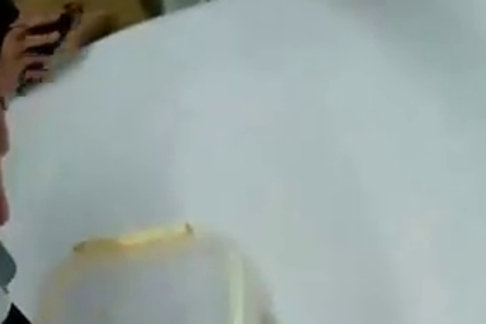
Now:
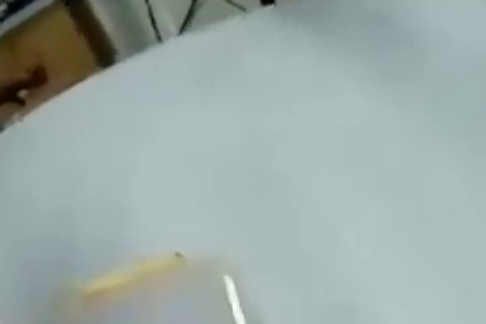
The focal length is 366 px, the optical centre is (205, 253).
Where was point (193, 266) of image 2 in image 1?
[209, 240]
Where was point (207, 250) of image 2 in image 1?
[225, 226]
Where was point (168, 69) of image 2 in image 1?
[210, 31]
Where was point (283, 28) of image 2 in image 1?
[334, 4]
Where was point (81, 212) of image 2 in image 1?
[106, 169]
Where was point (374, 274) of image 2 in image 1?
[386, 279]
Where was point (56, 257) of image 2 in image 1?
[75, 212]
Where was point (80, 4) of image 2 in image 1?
out of view
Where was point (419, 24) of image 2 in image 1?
[475, 23]
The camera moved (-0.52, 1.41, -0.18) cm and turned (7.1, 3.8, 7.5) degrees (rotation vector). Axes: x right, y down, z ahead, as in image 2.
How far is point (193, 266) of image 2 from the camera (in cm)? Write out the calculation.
Match in image 1: (209, 240)
Lens distortion: small
Corrected for the turn = (209, 240) rotated by (-7.1, -3.8, -7.5) degrees = (186, 287)
Parallax in y = 287 - 266 = 21 px
Pixels from centre = 287 - 253 = 34 px
Depth = (focal length * move down - pixels from centre * move ahead) / parallax = (366 * 1.41 - 34 * (-0.18)) / 21 = (516.06 - (-6.12)) / 21 = 522.18 / 21 = 24.9 cm
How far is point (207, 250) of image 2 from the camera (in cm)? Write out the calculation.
Match in image 1: (225, 226)
Lens distortion: small
Corrected for the turn = (225, 226) rotated by (-7.1, -3.8, -7.5) degrees = (200, 271)
Parallax in y = 271 - 250 = 21 px
Pixels from centre = 271 - 253 = 18 px
Depth = (focal length * move down - pixels from centre * move ahead) / parallax = (366 * 1.41 - 18 * (-0.18)) / 21 = (516.06 - (-3.24)) / 21 = 519.3 / 21 = 24.7 cm
